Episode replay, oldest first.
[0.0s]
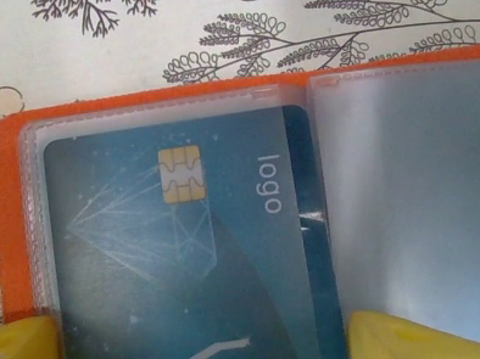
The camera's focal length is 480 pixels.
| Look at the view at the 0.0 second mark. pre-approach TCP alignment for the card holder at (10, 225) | left 4.1cm, up 1.7cm |
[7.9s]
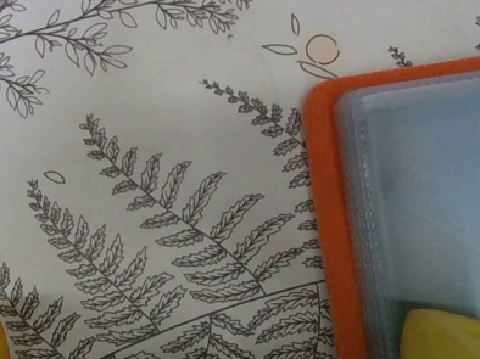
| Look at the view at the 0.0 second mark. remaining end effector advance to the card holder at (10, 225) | 1.4cm |
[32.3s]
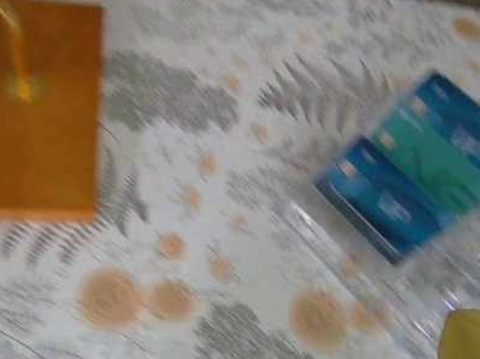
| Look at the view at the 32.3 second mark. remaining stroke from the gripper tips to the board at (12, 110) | 26.8cm |
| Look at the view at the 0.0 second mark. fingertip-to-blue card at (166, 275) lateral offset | left 0.7cm |
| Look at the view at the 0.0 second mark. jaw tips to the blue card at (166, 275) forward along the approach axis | 0.5cm |
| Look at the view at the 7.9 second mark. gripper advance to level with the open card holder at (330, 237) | 1.7cm |
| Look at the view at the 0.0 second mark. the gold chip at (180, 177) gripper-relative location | left 0.5cm, up 2.8cm, forward 1.6cm |
